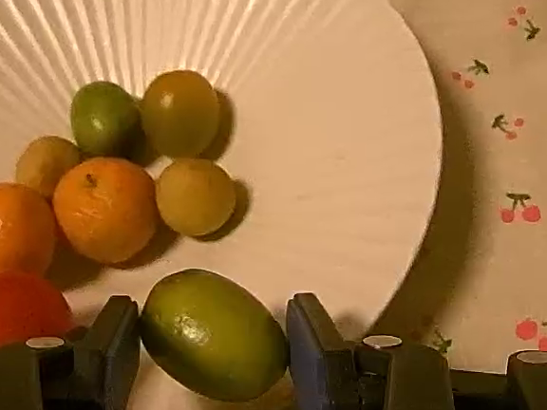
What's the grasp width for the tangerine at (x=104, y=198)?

about 3.3 centimeters

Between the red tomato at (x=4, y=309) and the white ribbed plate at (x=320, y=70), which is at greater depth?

the white ribbed plate

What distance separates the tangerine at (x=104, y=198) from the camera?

about 22.8 centimeters

